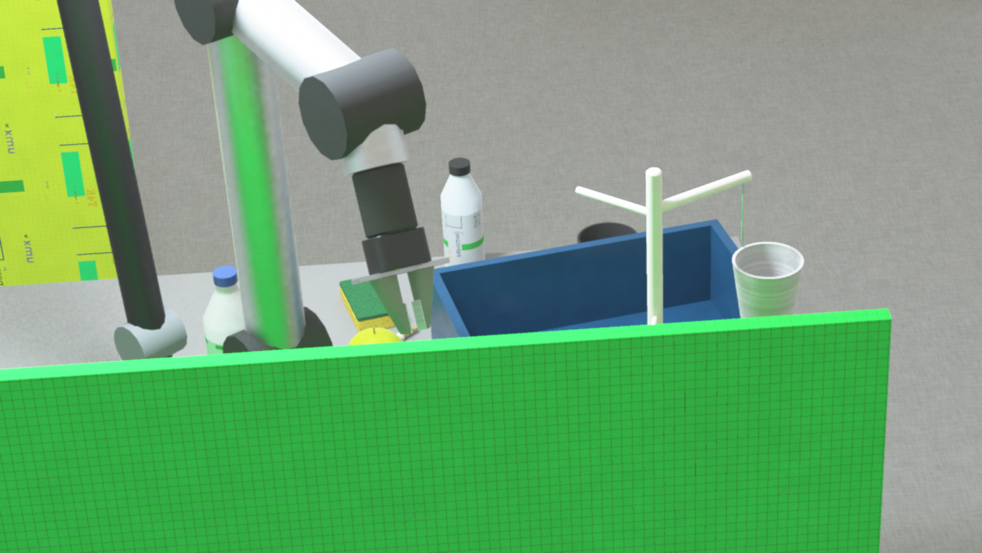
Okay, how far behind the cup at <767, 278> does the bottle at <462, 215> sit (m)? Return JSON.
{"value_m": 0.57}
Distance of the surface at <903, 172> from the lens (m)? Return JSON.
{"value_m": 5.17}
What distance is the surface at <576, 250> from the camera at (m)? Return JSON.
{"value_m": 3.06}
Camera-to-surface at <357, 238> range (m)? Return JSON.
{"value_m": 5.03}
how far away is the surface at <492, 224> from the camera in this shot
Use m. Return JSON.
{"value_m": 5.06}
